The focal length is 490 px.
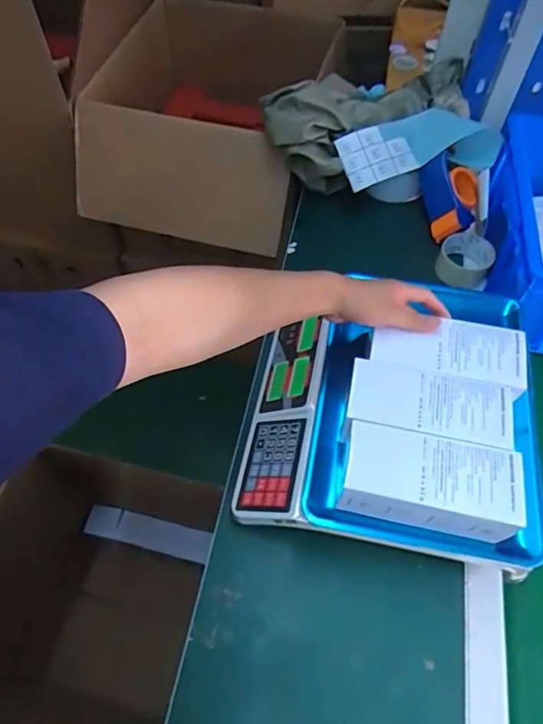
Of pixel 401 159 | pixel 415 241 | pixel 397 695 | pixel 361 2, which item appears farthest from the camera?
pixel 361 2

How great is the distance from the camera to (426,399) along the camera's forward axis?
0.491 metres

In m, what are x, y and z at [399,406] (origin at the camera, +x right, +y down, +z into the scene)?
(0.129, 0.044, 0.488)

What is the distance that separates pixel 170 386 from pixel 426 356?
694 mm

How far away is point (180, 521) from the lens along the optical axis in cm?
118.7

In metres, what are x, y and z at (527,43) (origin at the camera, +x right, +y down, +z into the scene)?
(0.422, -0.525, 0.800)

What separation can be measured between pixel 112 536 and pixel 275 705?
2.451 ft

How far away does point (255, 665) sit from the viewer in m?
0.531

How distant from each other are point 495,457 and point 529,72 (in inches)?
29.84

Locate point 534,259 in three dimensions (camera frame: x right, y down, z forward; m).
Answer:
(0.337, -0.131, 0.621)

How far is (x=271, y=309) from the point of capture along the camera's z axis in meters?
0.438

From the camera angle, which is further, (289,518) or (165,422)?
(165,422)

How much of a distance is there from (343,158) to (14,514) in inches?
42.31

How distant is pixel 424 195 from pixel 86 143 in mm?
722

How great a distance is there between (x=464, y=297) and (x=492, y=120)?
0.476 metres

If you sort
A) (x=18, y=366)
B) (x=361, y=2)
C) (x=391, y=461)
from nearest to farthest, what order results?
1. (x=18, y=366)
2. (x=391, y=461)
3. (x=361, y=2)

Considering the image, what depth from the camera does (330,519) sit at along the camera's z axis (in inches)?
19.32

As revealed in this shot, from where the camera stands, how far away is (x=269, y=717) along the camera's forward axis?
0.513m

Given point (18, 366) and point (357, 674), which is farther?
point (357, 674)

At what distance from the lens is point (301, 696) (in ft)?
1.706

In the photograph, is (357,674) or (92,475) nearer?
(357,674)

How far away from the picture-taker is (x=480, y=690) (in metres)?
0.504

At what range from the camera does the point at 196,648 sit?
20.91 inches
